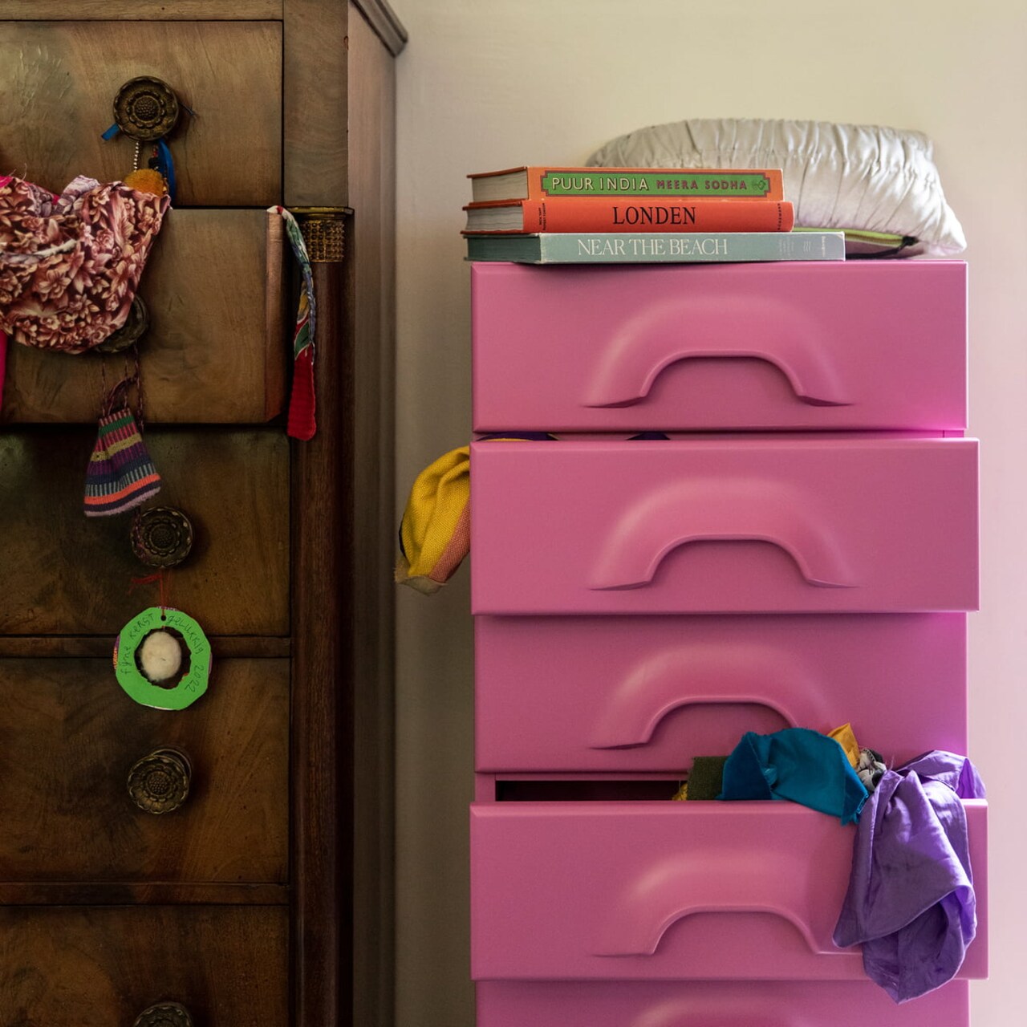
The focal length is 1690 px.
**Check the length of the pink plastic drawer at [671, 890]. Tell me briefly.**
39 centimetres or so.

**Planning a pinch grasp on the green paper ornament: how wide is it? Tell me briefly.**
Around 8 centimetres across.

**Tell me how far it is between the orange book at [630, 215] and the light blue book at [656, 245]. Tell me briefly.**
That's roughly 4 centimetres.

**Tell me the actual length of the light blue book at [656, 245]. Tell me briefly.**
Estimated 29 centimetres.

